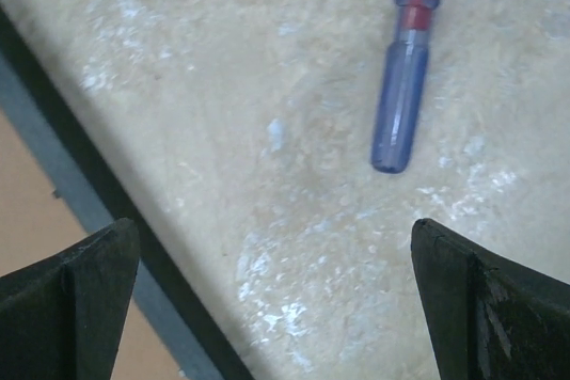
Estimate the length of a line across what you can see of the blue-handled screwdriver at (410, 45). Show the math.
True span ≈ 1.6 cm
Edges: (392, 42), (428, 48)
Span in the image = √((428 - 392)² + (48 - 42)²) = 36 px
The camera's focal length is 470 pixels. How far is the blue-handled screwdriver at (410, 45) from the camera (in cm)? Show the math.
Distance = focal length · true span / span in the image = 470 · 1.6 / 36 = 20.9 cm
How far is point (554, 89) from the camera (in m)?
0.215
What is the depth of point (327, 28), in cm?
22.2
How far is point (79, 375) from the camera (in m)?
0.105
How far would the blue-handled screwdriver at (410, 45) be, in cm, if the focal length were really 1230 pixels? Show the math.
Distance = focal length · true span / span in the image = 1230 · 1.6 / 36 = 54.7 cm
